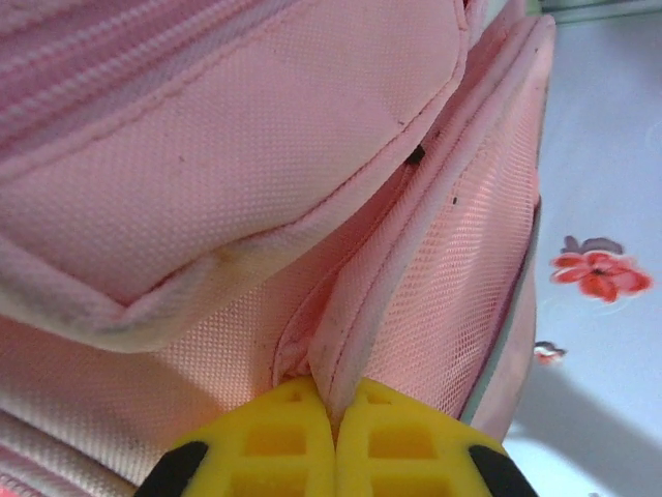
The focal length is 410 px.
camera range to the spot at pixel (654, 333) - 0.53 m
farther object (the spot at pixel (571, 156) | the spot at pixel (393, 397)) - The spot at pixel (571, 156)
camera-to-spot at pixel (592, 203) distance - 0.57 m
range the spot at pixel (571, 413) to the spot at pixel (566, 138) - 0.40 m
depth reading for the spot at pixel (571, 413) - 0.58 m
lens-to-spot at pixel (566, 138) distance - 0.59 m
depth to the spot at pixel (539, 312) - 0.61 m
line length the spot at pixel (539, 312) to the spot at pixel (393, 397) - 0.61 m
